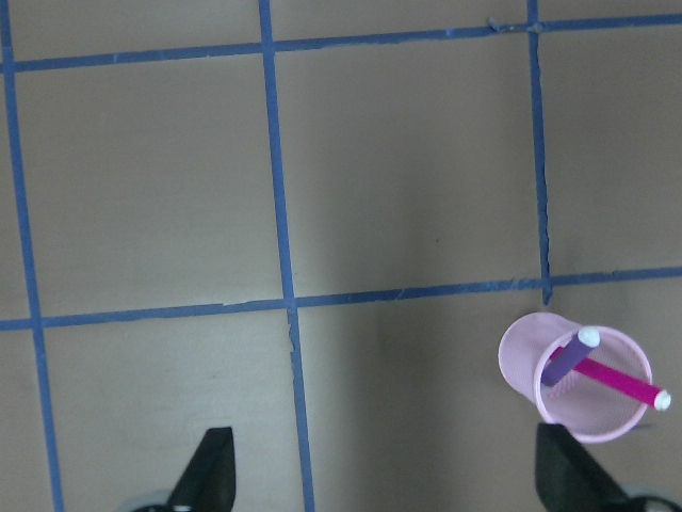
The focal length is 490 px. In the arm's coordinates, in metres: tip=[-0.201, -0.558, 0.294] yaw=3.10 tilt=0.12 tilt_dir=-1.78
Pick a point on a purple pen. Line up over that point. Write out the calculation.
Purple pen: at (586, 340)
Where the gripper would land: (354, 322)
Error right in the image: about 0.162 m
Error up in the image: about -0.003 m
Image right, in the arm's axes = (cos(yaw), sin(yaw)) = (cos(3.10), sin(3.10)) = (-0.999, 0.042)
Image up, in the arm's axes = (-sin(yaw), cos(yaw)) = (-0.042, -0.999)
Move = error right * image right + error up * image up = 0.162 * (-0.999, 0.042) + (-0.003) * (-0.042, -0.999) = (-0.162, 0.010) m
New position = tip + move = (-0.201, -0.558) + (-0.162, 0.010) = (-0.363, -0.548) m
Length of the move = sqrt((-0.162)^2 + 0.010^2) = 0.162 m
Already lined up (within 0.02 m)? 0.162 >= 0.02, so no
